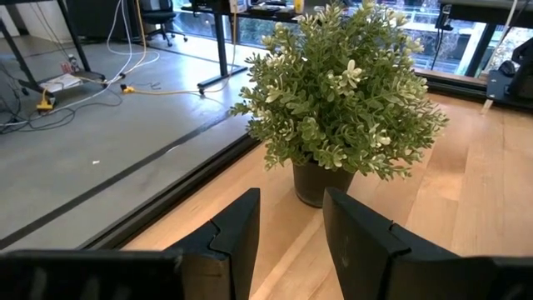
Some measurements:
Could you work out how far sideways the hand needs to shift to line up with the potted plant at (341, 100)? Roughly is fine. right: 5 centimetres
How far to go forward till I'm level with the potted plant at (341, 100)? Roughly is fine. roughly 13 centimetres
